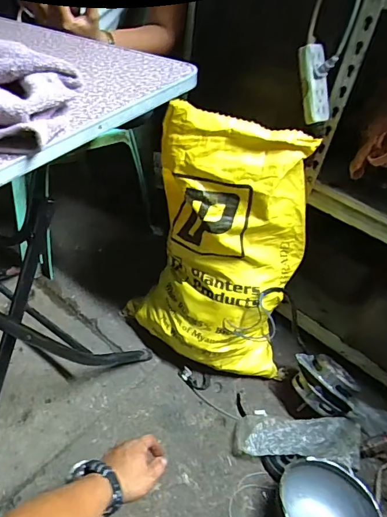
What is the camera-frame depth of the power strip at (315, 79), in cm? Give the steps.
Opposite edges: (310, 43), (318, 123)
True size across the view ≈ 15.1 cm
Size in the image = √((318 - 310)² + (123 - 43)²) = 80 px
Focal length ≈ 420 px
Depth = focal length · true size / size in the image = 420 · 15.1 / 80 = 79.3 cm
